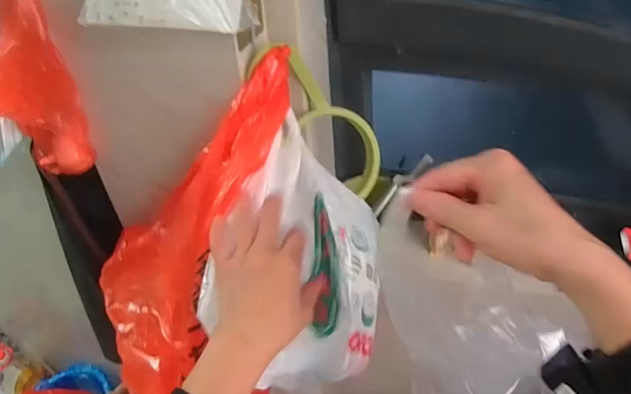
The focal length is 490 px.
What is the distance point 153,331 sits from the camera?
1.805 feet

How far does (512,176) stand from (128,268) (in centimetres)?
49.0

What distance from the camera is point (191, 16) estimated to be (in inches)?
15.50

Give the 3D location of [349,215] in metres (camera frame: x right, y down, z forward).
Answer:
(0.037, 0.020, 0.527)

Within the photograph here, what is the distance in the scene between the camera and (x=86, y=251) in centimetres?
64.8

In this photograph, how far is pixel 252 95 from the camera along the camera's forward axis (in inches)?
18.32

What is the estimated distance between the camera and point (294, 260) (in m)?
0.42

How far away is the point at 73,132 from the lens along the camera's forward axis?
0.53 metres

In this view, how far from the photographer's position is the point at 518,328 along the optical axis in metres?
0.37

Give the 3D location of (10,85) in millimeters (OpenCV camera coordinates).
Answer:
(-334, -135, 451)

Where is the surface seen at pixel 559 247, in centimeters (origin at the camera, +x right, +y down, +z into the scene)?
(14.5, 2.7, 26.2)

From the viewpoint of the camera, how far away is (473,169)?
0.974 feet

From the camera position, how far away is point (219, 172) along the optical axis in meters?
0.48
